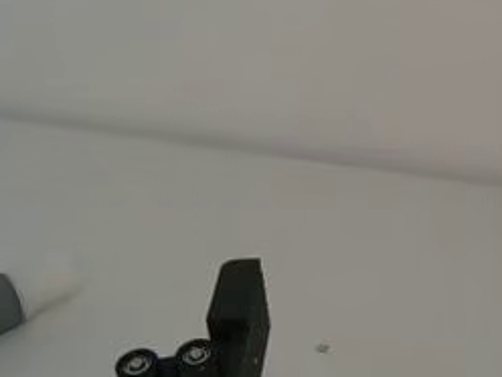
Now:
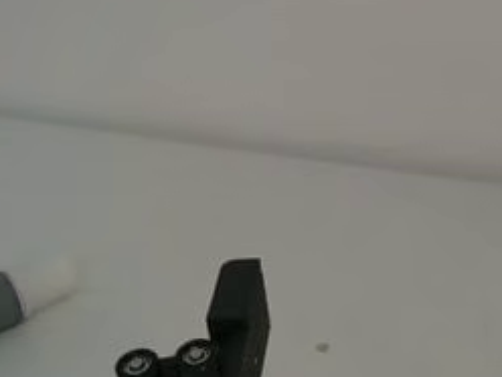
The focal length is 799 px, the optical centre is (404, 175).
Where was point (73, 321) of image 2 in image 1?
[74, 322]
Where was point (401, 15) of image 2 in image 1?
[400, 17]
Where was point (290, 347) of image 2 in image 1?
[290, 347]
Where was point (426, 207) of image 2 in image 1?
[425, 208]
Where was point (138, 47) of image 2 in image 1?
[138, 50]
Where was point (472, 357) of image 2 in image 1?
[471, 357]
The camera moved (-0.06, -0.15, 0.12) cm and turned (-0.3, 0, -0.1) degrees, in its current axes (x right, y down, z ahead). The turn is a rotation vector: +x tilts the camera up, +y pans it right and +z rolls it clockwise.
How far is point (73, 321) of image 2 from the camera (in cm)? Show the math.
In image 1: (74, 322)
Lens distortion: small
With the camera's turn undone = (74, 322) rotated by (0.3, 0, 0.1) degrees = (74, 317)
Shift in y = 317 - 321 = -4 px, too small to triangulate
Estimated depth ≈ 36.9 cm
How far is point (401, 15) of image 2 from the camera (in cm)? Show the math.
In image 1: (400, 17)
Lens distortion: small
With the camera's turn undone = (400, 17) rotated by (0.3, 0, 0.1) degrees = (400, 13)
Shift in y = 13 - 15 = -2 px, too small to triangulate
Estimated depth ≈ 45.7 cm
